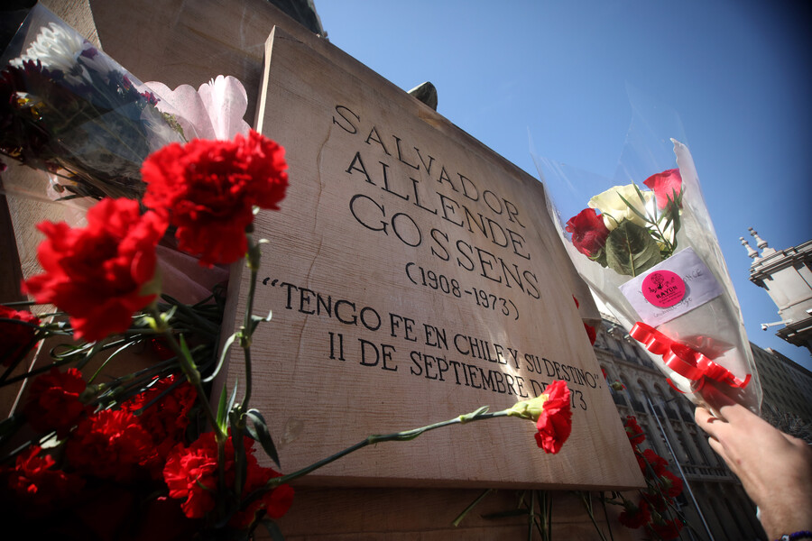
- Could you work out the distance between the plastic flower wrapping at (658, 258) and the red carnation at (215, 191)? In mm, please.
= 567
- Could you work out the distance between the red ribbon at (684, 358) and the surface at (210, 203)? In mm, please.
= 541
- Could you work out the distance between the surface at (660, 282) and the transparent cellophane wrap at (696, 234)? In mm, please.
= 86
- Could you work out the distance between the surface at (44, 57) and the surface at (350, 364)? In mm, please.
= 359
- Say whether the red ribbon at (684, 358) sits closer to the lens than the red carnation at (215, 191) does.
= no
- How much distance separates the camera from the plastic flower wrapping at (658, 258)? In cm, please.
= 62.1
